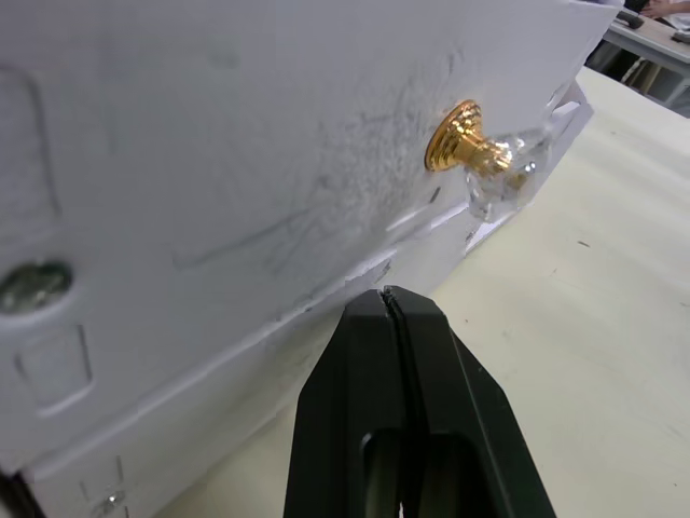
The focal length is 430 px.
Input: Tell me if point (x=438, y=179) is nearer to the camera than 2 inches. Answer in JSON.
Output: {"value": false}
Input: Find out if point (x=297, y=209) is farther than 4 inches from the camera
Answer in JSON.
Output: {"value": false}
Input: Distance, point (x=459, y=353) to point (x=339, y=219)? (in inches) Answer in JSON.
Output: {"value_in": 1.2}
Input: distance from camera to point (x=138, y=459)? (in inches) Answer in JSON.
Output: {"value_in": 2.8}
